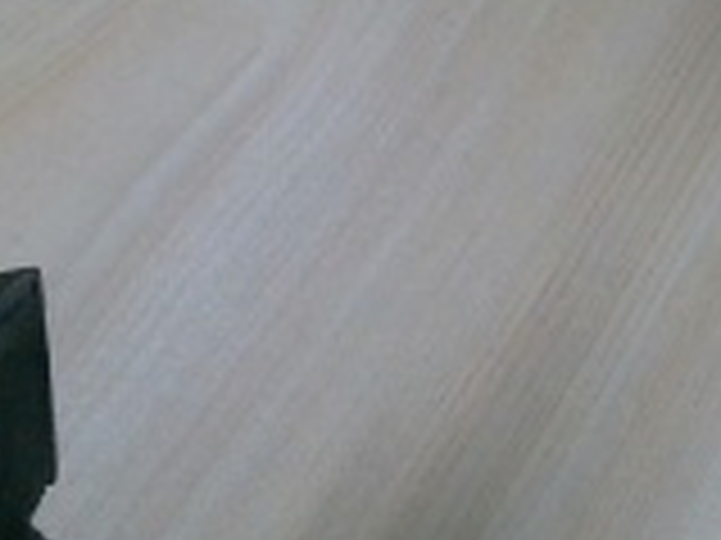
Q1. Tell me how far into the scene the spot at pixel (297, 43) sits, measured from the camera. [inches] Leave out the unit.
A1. 7.7

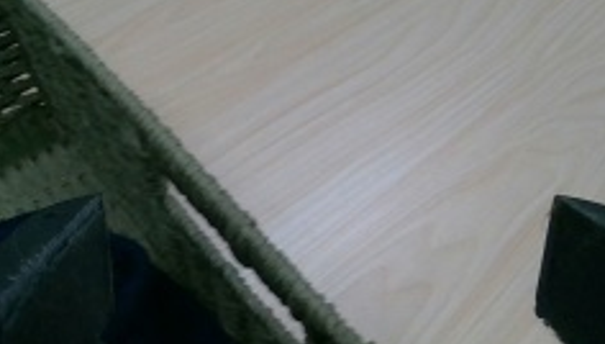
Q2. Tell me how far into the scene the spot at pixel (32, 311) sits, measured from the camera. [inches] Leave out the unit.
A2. 2.7

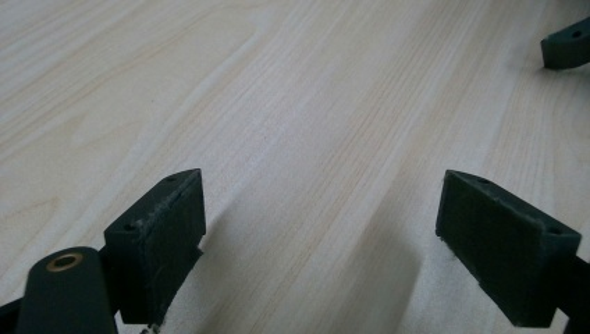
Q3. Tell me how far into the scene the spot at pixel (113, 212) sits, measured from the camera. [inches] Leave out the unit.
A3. 4.3

